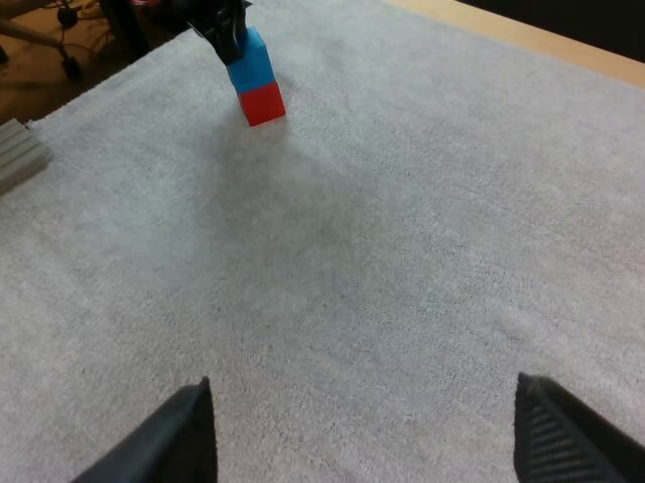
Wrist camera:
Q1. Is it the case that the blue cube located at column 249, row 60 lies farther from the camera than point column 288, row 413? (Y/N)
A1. Y

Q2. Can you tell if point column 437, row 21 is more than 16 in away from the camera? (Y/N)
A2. Y

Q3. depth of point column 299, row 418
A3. 16.4 in

